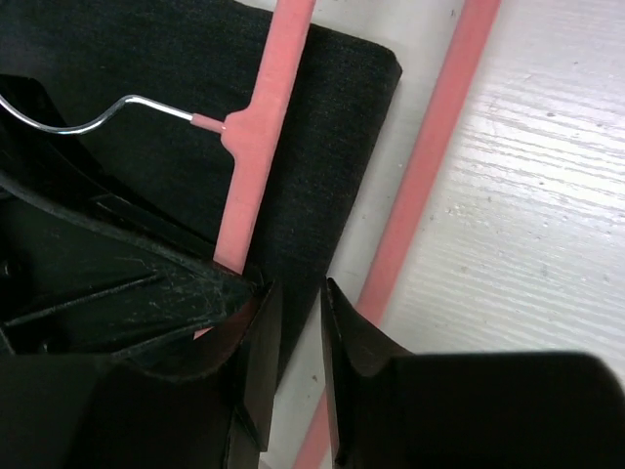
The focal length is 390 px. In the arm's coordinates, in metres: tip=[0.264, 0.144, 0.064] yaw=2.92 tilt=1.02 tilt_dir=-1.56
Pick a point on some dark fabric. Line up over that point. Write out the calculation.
Dark fabric: at (322, 127)
Where the gripper would land: (321, 285)
Gap right in the image: about 0.008 m
Gap up in the image: about 0.064 m
Image right, in the arm's axes = (cos(yaw), sin(yaw)) = (cos(2.92), sin(2.92)) = (-0.976, 0.220)
Image up, in the arm's axes = (-sin(yaw), cos(yaw)) = (-0.220, -0.976)
Move = gap right * image right + gap up * image up = 0.008 * (-0.976, 0.220) + 0.064 * (-0.220, -0.976) = (-0.022, -0.061) m
Goal = tip + move = (0.264, 0.144) + (-0.022, -0.061) = (0.242, 0.083) m
Distance to move = sqrt((-0.022)^2 + (-0.061)^2) = 0.065 m
Lined up before moving (within 0.02 m)? 0.065 >= 0.02, so no
